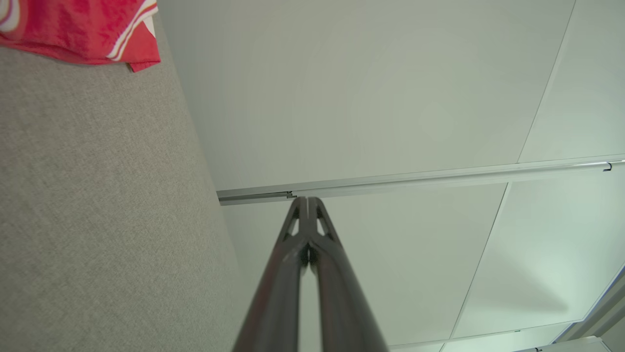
<question>Need depth of the spot at (179, 206) from the camera.</question>
<answer>around 29.7 centimetres</answer>
<question>Please determine how far apart the spot at (499, 76) and the spot at (517, 160) are.</question>
<answer>around 30.8 centimetres</answer>
<question>From where the camera sits, does the spot at (499, 76) lie nearer than the spot at (127, 291)?</question>
<answer>no</answer>
